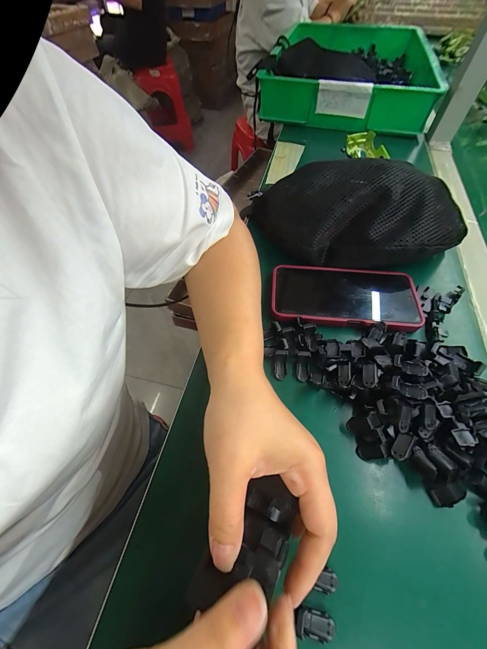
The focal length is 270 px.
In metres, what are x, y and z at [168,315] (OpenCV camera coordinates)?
(-0.339, -0.040, 1.212)

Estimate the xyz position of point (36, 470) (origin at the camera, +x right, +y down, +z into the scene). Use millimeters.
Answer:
(-158, 111, 204)

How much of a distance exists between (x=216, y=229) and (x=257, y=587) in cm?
26.5

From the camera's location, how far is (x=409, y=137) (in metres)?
0.544

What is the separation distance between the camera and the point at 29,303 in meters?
0.172

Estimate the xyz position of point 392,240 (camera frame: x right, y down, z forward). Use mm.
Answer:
(170, -95, 305)

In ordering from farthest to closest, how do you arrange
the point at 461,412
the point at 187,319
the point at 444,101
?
the point at 187,319
the point at 444,101
the point at 461,412

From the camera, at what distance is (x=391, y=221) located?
31.1 centimetres

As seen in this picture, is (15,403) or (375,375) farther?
(375,375)

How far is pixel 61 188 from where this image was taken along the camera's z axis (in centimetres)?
15.8

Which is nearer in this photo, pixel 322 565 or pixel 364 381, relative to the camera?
pixel 322 565

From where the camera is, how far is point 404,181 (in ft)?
0.985

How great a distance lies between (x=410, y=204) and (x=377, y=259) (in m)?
0.068

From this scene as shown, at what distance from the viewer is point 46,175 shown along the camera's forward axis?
15.1 centimetres

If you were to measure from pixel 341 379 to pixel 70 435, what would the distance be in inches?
9.37

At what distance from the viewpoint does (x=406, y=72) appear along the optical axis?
2.032ft

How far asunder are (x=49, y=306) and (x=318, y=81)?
0.613 meters

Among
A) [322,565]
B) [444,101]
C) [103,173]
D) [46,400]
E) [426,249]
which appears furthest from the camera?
[444,101]

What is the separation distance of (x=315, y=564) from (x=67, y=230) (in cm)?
24.6

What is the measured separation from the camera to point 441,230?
29.9cm

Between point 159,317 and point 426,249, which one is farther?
point 159,317

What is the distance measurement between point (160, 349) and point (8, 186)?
98.3 centimetres

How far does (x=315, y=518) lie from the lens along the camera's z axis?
154 millimetres
